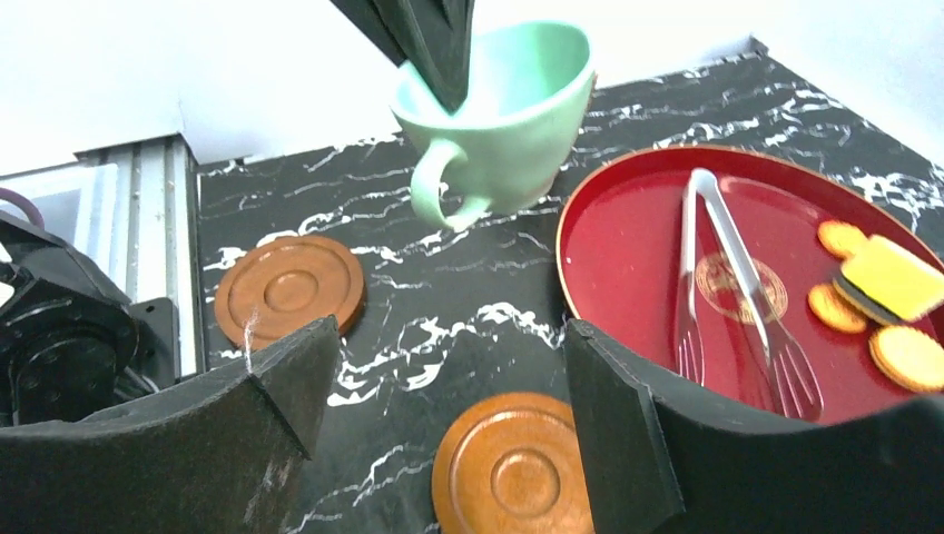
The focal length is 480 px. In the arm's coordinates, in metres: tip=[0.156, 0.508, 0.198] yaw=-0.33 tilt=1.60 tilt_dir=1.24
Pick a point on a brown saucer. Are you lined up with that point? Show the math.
Brown saucer: at (514, 476)
Spot straight below the gripper: (455, 495)
Gap right in the picture ≈ 0.034 m
Gap up in the picture ≈ 0.012 m
Picture right, in the arm's axes = (cos(yaw), sin(yaw)) = (cos(-0.33), sin(-0.33)) = (0.946, -0.324)
Picture up, in the arm's axes = (-sin(yaw), cos(yaw)) = (0.324, 0.946)
Move = gap right × picture right + gap up × picture up = 0.034 × (0.946, -0.324) + 0.012 × (0.324, 0.946) = (0.036, 0.000) m
Target = tip + move = (0.156, 0.508) + (0.036, 0.000) = (0.192, 0.508) m
Distance to move = √(0.036² + 0.000²) = 0.036 m
Lined up (within 0.02 m)? 0.036 ≥ 0.02, so no
